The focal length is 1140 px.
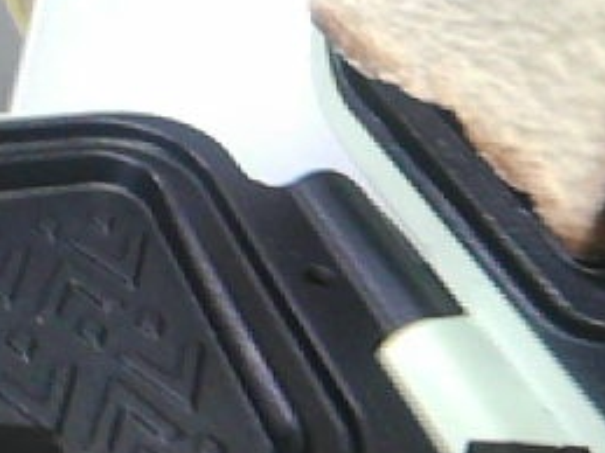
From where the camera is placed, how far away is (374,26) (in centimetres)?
25.3

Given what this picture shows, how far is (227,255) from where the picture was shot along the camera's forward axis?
23.6 cm

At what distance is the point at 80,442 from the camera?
193 mm

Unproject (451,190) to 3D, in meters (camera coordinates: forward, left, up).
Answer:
(0.236, -0.030, 0.007)

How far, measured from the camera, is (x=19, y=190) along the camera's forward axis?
24.0cm

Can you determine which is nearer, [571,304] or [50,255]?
[571,304]

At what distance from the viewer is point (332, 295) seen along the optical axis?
0.231 meters

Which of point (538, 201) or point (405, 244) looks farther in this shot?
point (405, 244)

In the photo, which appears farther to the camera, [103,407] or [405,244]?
[405,244]

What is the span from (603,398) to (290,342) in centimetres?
5.9

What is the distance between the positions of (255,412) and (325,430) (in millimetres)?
13

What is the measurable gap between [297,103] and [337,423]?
20.4 centimetres

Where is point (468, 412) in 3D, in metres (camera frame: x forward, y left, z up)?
(0.205, -0.030, -0.033)

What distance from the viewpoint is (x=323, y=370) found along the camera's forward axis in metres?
0.216

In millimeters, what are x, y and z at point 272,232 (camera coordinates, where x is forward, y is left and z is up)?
(241, 6, -1)

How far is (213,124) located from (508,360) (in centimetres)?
25.2

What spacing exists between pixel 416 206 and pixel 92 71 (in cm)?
33.8

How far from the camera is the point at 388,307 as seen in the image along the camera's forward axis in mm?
225

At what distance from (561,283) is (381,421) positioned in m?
0.041

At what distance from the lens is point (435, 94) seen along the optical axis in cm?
23.9

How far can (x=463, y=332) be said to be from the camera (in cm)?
22.0
